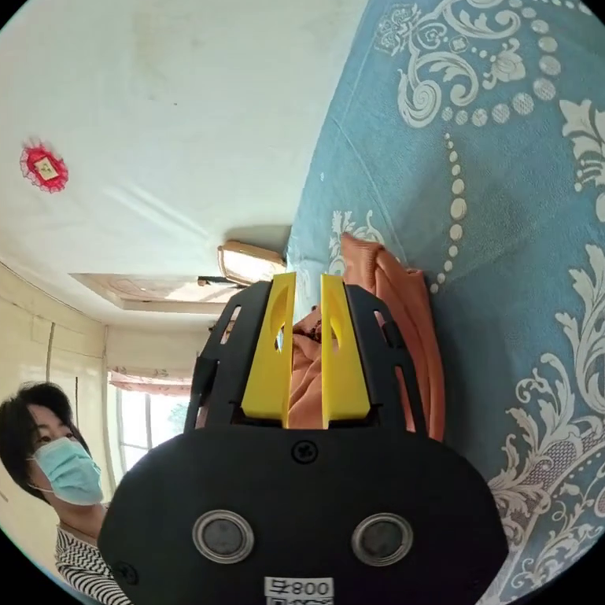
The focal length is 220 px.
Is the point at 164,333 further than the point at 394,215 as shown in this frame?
Yes

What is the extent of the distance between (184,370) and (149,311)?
1427 millimetres

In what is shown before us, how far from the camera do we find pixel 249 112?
508mm

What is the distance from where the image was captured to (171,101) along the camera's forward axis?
1.363 ft

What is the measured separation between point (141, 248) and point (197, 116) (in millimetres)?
1025

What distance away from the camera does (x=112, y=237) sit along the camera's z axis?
1018 millimetres

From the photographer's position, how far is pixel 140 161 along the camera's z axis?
23.77 inches

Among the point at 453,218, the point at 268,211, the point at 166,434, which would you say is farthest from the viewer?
the point at 166,434

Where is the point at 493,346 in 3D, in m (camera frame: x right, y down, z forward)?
(0.174, 0.045, 0.154)

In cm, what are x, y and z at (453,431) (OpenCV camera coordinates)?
(16.7, 14.9, 19.0)

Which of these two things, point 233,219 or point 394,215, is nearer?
point 394,215

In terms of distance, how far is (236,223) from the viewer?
1.068 m

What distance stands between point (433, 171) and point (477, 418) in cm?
28.2

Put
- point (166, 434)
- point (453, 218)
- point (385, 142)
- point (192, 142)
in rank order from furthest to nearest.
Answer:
1. point (166, 434)
2. point (192, 142)
3. point (385, 142)
4. point (453, 218)

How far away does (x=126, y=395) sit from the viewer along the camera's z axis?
338.6 centimetres

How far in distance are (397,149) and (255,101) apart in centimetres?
50.8

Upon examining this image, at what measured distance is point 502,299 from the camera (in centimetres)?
14.5

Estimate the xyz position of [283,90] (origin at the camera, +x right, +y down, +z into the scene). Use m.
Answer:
(-0.057, -0.601, 0.442)

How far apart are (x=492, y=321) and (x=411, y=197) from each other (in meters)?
0.195

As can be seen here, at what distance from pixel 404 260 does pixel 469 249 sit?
0.108 metres

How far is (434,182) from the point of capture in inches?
8.33

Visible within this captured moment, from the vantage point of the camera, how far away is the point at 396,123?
25.1 cm

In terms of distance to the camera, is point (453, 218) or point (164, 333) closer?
point (453, 218)
